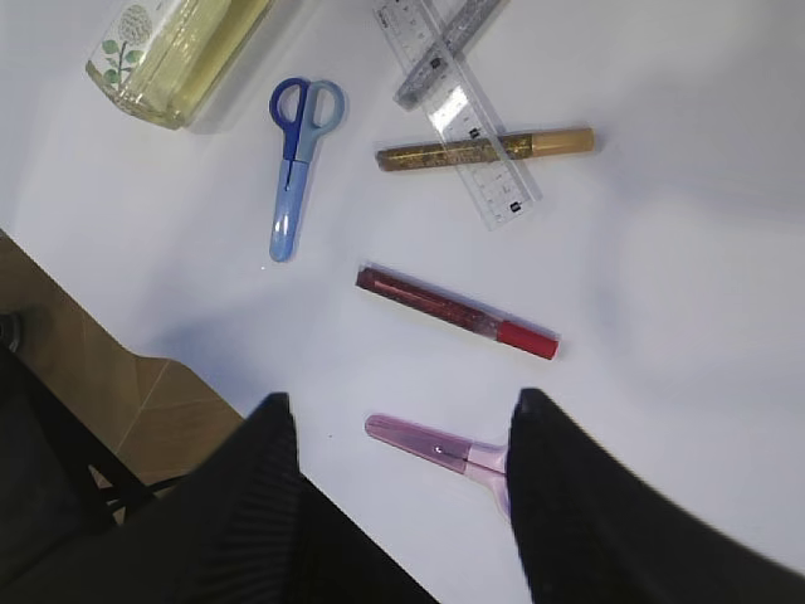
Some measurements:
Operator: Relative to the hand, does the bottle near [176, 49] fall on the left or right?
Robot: Left for the bottle near [176, 49].
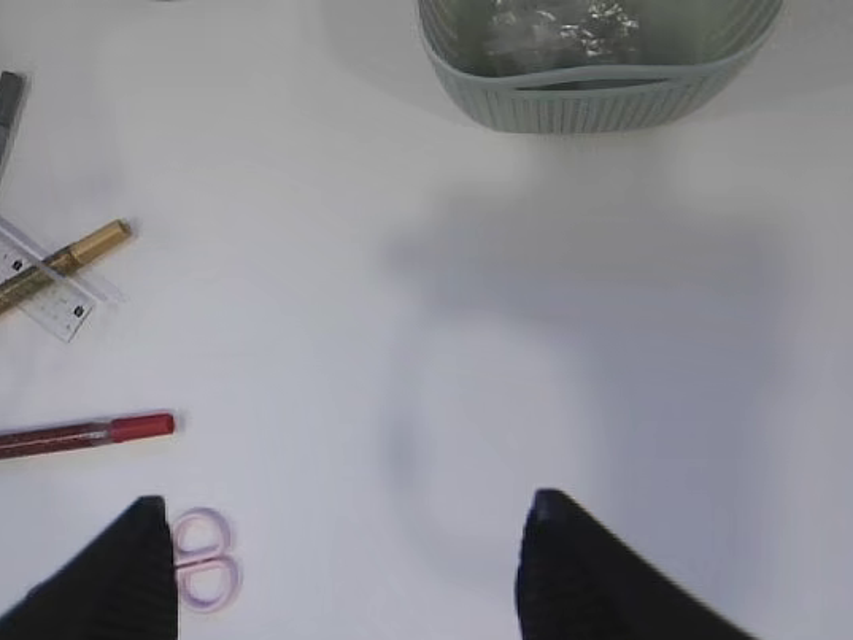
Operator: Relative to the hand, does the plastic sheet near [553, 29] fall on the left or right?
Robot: Right for the plastic sheet near [553, 29].
